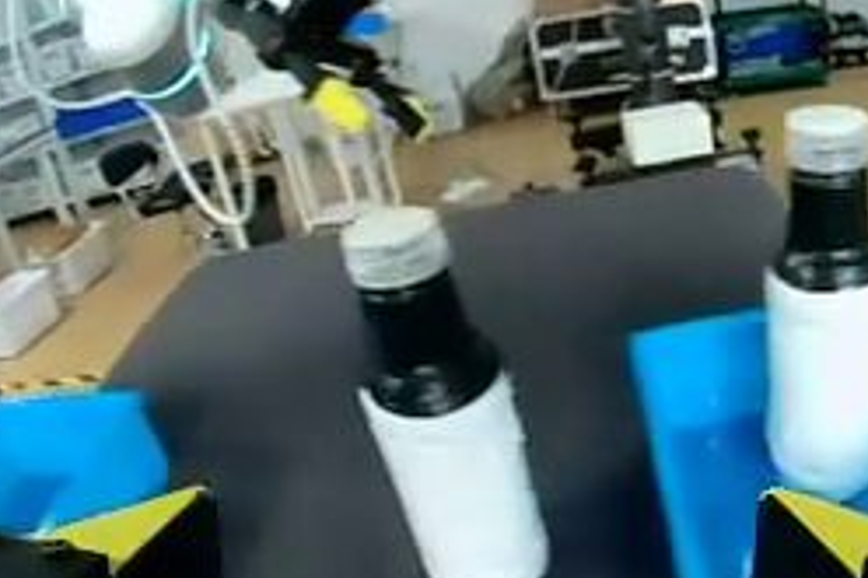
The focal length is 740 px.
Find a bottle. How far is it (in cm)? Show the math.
Pixel: (439, 390)
Edges: (371, 432), (509, 380)
Size in pixels = sqrt((509 - 371)^2 + (432 - 380)^2) = 147 px
True size: about 6.4 cm
Depth = focal length * true size / size in pixels = 740 * 6.4 / 147 = 32.2 cm
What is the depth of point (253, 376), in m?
0.592
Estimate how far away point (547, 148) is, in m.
3.593
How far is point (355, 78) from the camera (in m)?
0.584
